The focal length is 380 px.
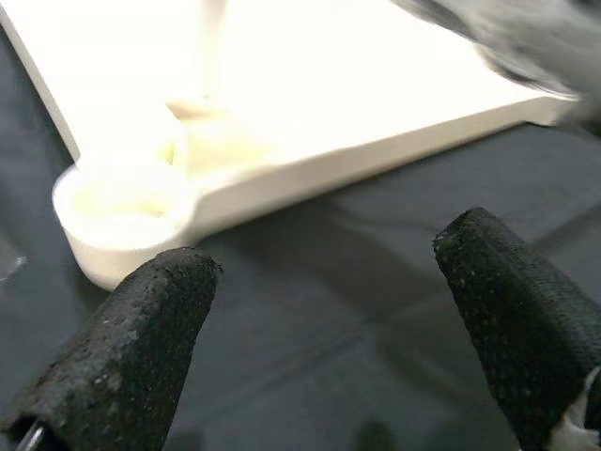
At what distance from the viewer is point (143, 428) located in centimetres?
6.3

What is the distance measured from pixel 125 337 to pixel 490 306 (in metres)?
0.07

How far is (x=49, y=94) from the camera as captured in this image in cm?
21.9

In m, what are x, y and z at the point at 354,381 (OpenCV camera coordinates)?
(0.022, 0.065, 0.159)

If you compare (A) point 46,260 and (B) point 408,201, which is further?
(B) point 408,201

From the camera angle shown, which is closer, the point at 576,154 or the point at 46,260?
the point at 46,260

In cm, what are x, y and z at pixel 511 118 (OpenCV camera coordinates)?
(18.7, -9.6, 33.9)

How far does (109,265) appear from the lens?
144mm

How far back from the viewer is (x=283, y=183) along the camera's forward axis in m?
0.20

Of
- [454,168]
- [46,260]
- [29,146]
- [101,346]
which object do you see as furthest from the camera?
[454,168]

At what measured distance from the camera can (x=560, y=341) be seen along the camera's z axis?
0.06 m

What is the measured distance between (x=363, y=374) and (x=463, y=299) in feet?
0.29

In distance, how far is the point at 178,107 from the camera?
8.38 inches

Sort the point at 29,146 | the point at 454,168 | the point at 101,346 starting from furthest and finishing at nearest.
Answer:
1. the point at 454,168
2. the point at 29,146
3. the point at 101,346

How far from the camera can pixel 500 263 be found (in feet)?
0.26

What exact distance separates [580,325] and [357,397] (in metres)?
0.11

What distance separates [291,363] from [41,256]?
117mm

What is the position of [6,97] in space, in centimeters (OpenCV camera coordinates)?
(-17.8, -7.7, 22.7)

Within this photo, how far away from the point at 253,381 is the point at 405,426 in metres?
0.06

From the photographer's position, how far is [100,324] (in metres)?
0.06

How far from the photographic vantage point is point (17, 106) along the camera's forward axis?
0.23 meters

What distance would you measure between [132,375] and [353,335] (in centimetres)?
12.5

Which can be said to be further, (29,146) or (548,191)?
(548,191)
